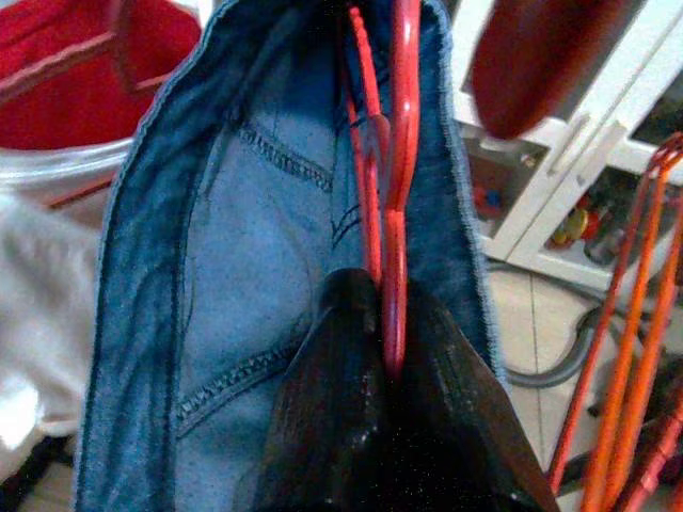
> Which has more distance from the camera: the surface at <136, 399> or the surface at <576, 154>?
A: the surface at <136, 399>
B: the surface at <576, 154>
B
> Camera-to-surface at <536, 350> range?
A: 0.993 m
B: 0.536 m
A
> The surface at <80, 18> farther than the surface at <171, 188> by?
A: 0.123 m
B: 0.058 m
A
> Range to the surface at <212, 357>?
A: 0.162 m
B: 0.269 m
A
> How much is the distance from the surface at <212, 357> to the surface at <151, 473>?
A: 0.043 m
B: 0.014 m
C: 0.025 m
D: 0.008 m
A
> Estimate the true distance between the surface at <536, 350> and the surface at <576, 154>.
A: 0.457 m
B: 0.904 m
A
